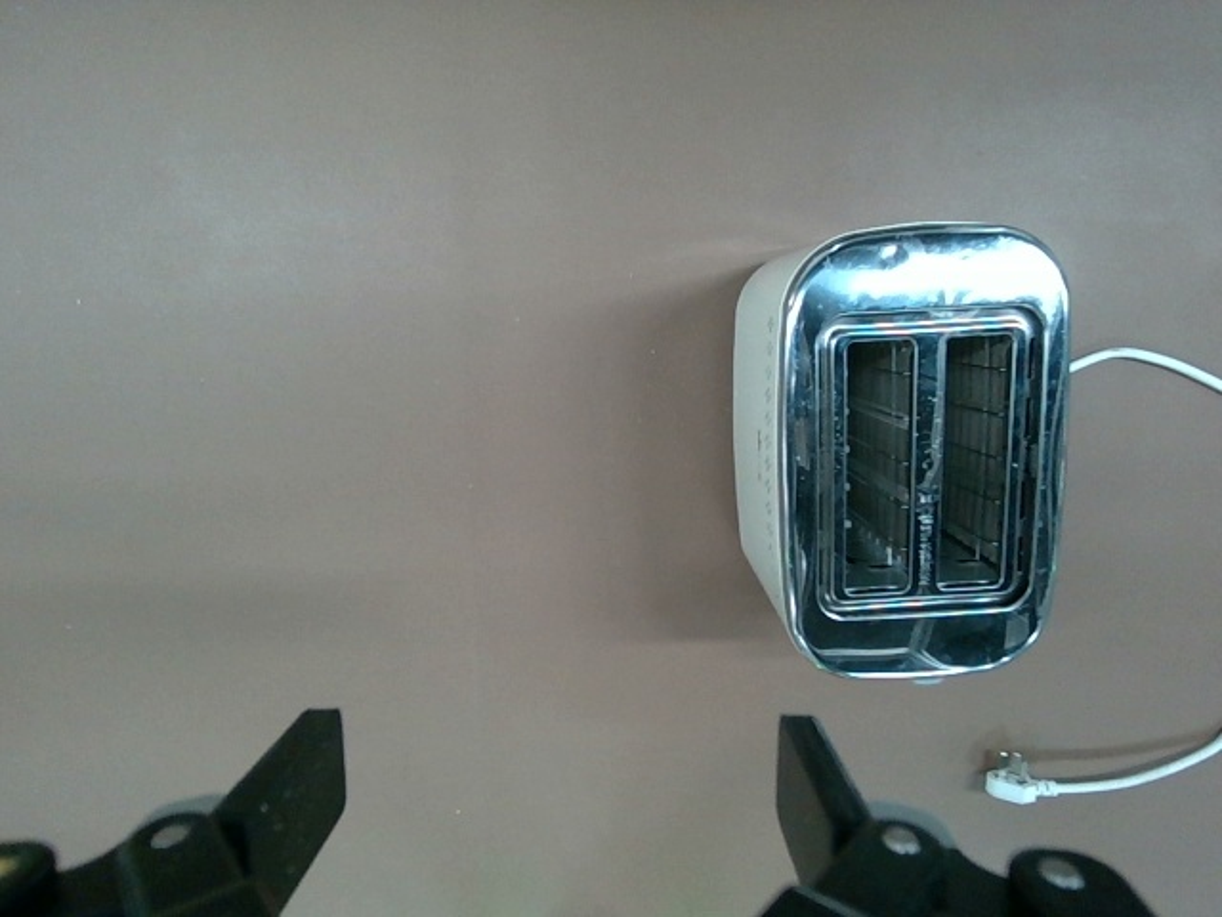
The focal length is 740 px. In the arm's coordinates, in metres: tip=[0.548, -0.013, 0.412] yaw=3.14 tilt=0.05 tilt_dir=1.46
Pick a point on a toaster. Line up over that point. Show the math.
Toaster: pixel (902, 352)
Spot straight below the gripper: (599, 449)
Gap right in the image ≈ 0.169 m
Gap up in the image ≈ 0.076 m
Image right, in the arm's axes = (cos(yaw), sin(yaw)) = (cos(3.14), sin(3.14)) = (-1.000, 0.002)
Image up, in the arm's axes = (-sin(yaw), cos(yaw)) = (-0.002, -1.000)
Move = gap right * image right + gap up * image up = 0.169 * (-1.000, 0.002) + 0.076 * (-0.002, -1.000) = (-0.169, -0.076) m
Goal = tip + move = (0.548, -0.013) + (-0.169, -0.076) = (0.379, -0.089) m
Length of the move = sqrt((-0.169)^2 + (-0.076)^2) = 0.185 m
Lined up already (within 0.02 m)? 0.185 >= 0.02, so no
